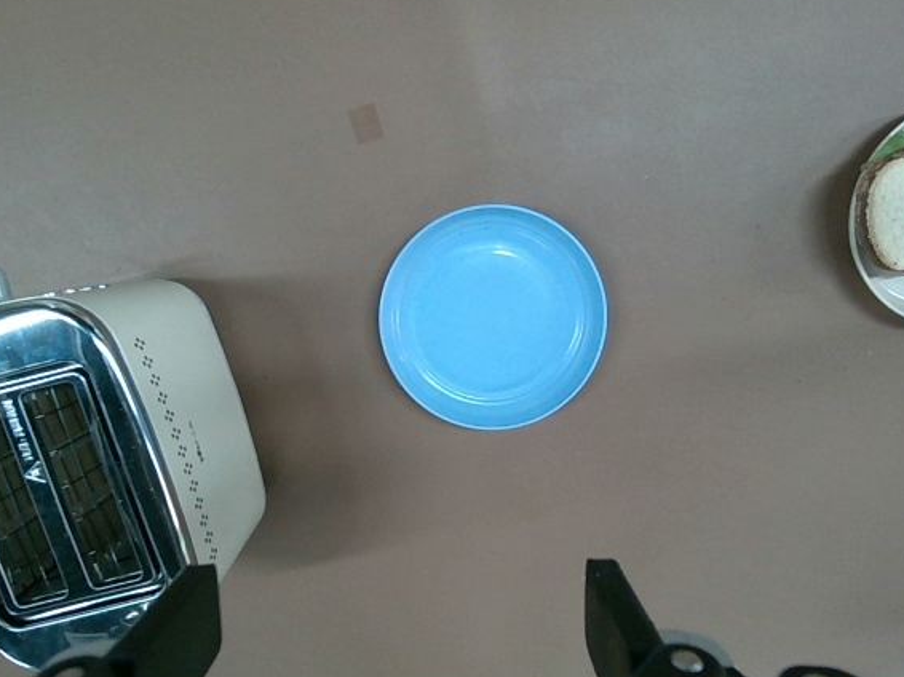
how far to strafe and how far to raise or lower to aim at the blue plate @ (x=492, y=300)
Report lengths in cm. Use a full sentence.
The lateral and vertical move bringing the gripper in line with the blue plate is 5.1 cm to the right and 6.3 cm up.
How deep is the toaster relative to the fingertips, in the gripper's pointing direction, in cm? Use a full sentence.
Counting only the direction the gripper points, the toaster is ahead of the jaw tips by 25.8 cm.
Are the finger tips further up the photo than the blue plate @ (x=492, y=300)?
No.
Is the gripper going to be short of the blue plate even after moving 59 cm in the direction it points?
No
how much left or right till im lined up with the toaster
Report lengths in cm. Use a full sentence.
With respect to the gripper tips, the lateral displacement of the toaster is 23.3 cm to the left.
